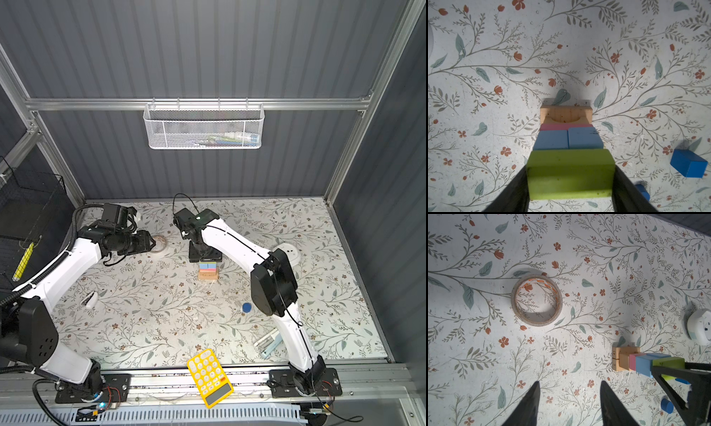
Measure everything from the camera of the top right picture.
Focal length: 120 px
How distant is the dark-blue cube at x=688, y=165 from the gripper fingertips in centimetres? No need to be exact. Estimated at 21 cm.
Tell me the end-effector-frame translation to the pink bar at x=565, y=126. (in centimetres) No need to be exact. 1 cm left, 1 cm up and 5 cm forward.
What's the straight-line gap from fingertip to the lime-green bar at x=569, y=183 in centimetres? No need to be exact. Roughly 1 cm.
